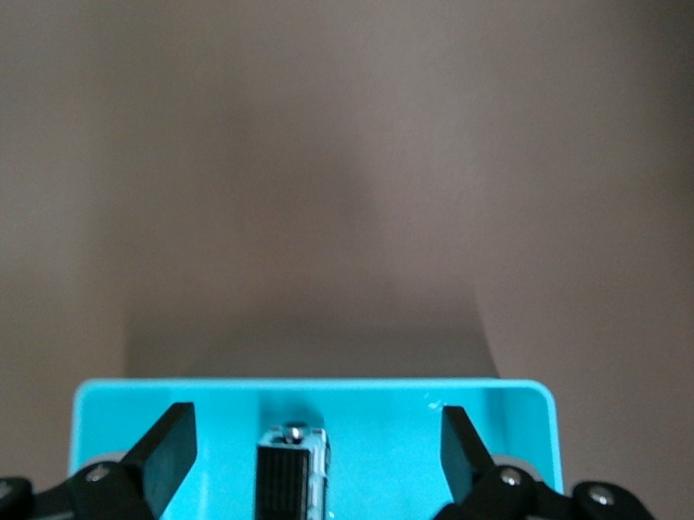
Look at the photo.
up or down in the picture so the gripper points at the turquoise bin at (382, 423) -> It's down.
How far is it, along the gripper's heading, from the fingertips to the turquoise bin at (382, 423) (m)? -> 0.195 metres.
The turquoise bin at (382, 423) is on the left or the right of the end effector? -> Pretty sure it's right.
